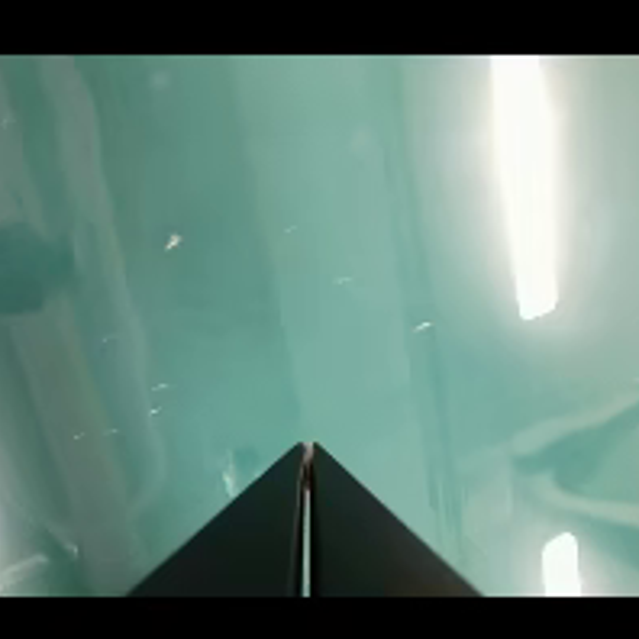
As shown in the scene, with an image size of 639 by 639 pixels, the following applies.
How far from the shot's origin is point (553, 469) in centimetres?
44.8

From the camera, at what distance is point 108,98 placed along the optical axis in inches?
11.68

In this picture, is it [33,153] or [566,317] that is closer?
[33,153]

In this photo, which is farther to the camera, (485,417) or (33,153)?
(485,417)

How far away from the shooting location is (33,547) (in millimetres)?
327

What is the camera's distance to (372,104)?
13.53 inches

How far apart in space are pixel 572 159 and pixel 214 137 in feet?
0.619

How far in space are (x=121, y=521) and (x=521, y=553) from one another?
0.241 m

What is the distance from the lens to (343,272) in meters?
0.358

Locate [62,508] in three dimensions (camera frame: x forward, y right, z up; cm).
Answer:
(32.8, -11.0, -8.1)

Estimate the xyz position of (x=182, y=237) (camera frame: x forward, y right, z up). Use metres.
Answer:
(0.322, -0.057, 0.034)

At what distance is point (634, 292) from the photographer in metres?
0.434

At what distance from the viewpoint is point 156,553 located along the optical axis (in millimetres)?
351

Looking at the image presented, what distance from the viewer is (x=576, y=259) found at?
16.26 inches

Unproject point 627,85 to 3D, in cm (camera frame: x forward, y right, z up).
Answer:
(40.0, 15.7, 11.9)

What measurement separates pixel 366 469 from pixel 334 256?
11.3 cm

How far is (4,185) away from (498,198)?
0.226 m

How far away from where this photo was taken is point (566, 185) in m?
0.399

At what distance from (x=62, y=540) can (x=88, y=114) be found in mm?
179

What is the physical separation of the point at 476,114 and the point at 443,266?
7.3cm
